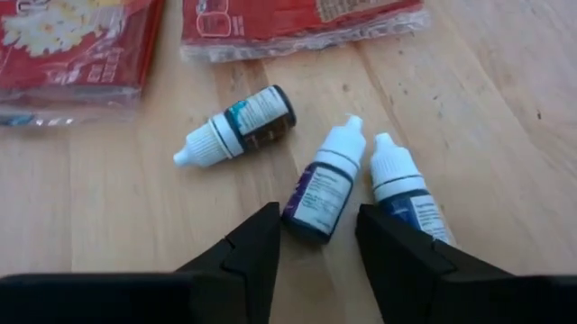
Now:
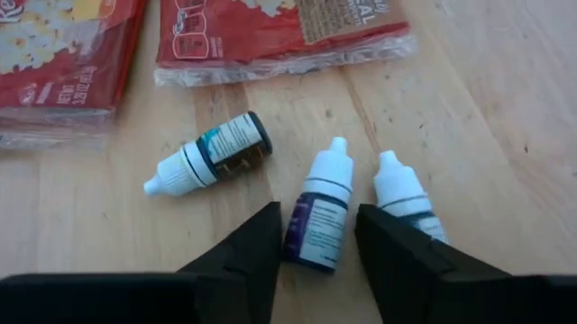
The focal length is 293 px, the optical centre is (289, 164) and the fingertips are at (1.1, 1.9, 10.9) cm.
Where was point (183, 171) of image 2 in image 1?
[213, 142]
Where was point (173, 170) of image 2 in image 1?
[203, 141]
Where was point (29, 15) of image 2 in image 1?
[56, 3]
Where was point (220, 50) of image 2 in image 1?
[241, 28]
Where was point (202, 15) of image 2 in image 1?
out of view
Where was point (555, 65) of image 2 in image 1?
[564, 37]
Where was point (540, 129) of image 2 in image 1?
[553, 97]
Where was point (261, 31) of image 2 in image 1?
[280, 11]
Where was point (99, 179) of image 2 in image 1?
[128, 154]
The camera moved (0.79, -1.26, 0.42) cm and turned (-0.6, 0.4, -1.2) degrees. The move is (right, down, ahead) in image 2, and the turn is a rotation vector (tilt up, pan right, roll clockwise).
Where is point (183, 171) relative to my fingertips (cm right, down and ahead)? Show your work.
Match in image 1: (213, 142)
Lens distortion: small
Corrected for the turn = (213, 142) rotated by (0.6, -0.4, 1.2) degrees = (211, 137)
Shift in y = 137 - 171 = -34 px
Pixels from centre = 137 - 164 = -27 px
Depth = (focal length * move down - pixels from centre * move ahead) / shift = (293 * (-1.26) - (-27) * 0.42) / (-34) = (-369.18 - (-11.34)) / (-34) = -357.84 / (-34) = 10.5 cm
Right of the camera = (x - centre x) * depth / focal length = (183 - 289) * 10.5 / 293 = -3.8 cm
Down from the camera = (y - centre y) * depth / focal length = (171 - 164) * 10.5 / 293 = 0.3 cm
From the fingertips = (right, down, depth) - fingertips = (-3.8, 0.3, 10.5) - (1.1, 1.9, 10.9) = (-4.9, -1.6, -0.4) cm
If I closed now, would that point be between the fingertips? maybe
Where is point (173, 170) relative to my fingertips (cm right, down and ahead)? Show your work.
Match in image 1: (203, 141)
Lens distortion: small
Corrected for the turn = (203, 141) rotated by (0.6, -0.4, 1.2) degrees = (201, 136)
Shift in y = 136 - 170 = -34 px
Pixels from centre = 136 - 164 = -28 px
Depth = (focal length * move down - pixels from centre * move ahead) / shift = (293 * (-1.26) - (-28) * 0.42) / (-34) = (-369.18 - (-11.76)) / (-34) = -357.42 / (-34) = 10.5 cm
Right of the camera = (x - centre x) * depth / focal length = (173 - 289) * 10.5 / 293 = -4.2 cm
Down from the camera = (y - centre y) * depth / focal length = (170 - 164) * 10.5 / 293 = 0.2 cm
From the fingertips = (right, down, depth) - fingertips = (-4.2, 0.2, 10.5) - (1.1, 1.9, 10.9) = (-5.3, -1.7, -0.4) cm
If I closed now, would that point be between the fingertips? no
